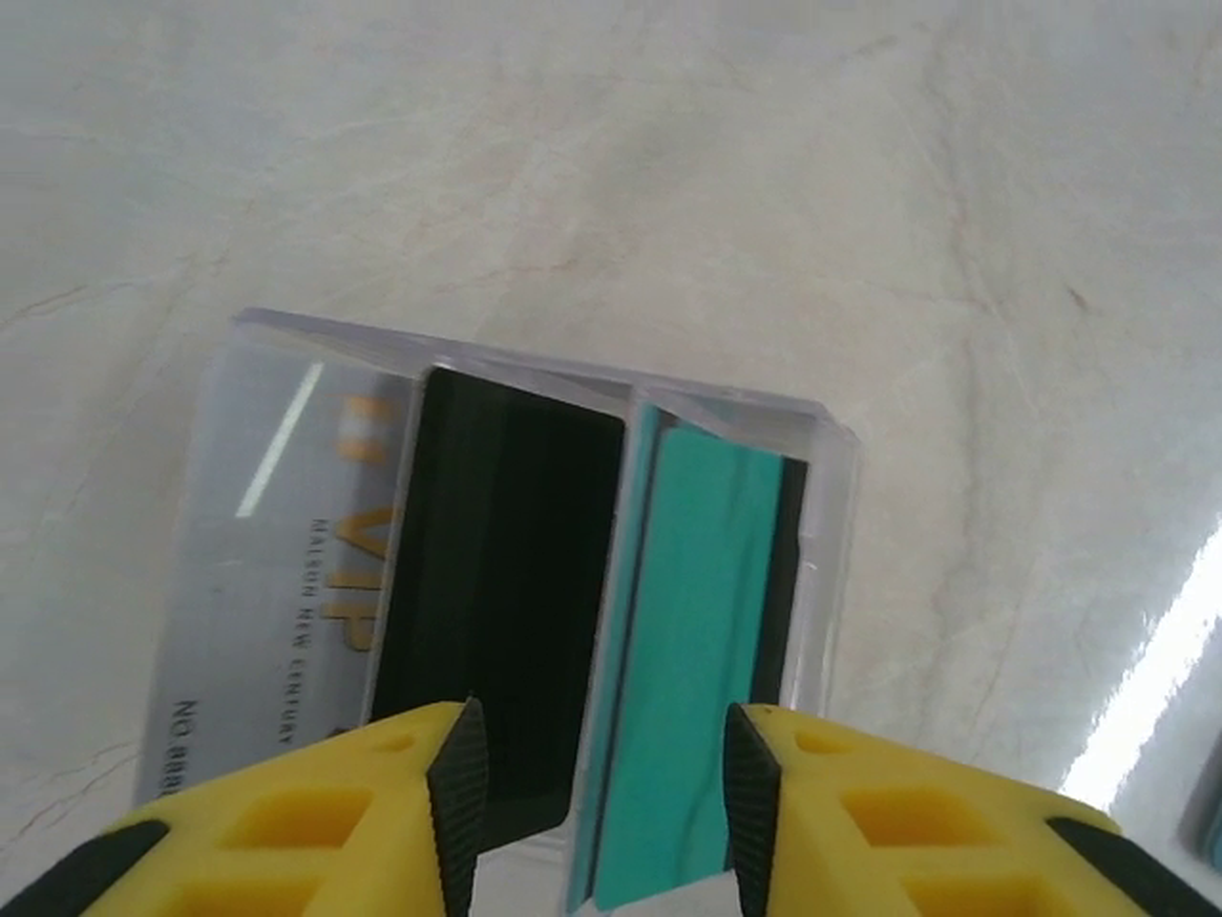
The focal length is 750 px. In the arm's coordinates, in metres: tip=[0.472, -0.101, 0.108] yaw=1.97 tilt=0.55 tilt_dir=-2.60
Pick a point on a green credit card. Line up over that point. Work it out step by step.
Green credit card: at (688, 648)
Going straight down, the gripper lands at: (622, 687)
Error right in the picture: about 0.011 m
Error up in the picture: about 0.004 m
Picture right, in the arm's axes = (cos(yaw), sin(yaw)) = (cos(1.97), sin(1.97)) = (-0.389, 0.921)
Picture up, in the arm's axes = (-sin(yaw), cos(yaw)) = (-0.921, -0.389)
Move = error right * picture right + error up * picture up = 0.011 * (-0.389, 0.921) + 0.004 * (-0.921, -0.389) = (-0.008, 0.009) m
Target = tip + move = (0.472, -0.101) + (-0.008, 0.009) = (0.464, -0.092) m
Distance to move = sqrt((-0.008)^2 + 0.009^2) = 0.012 m
Lined up to begin with (within 0.02 m)? 0.012 < 0.02, so yes
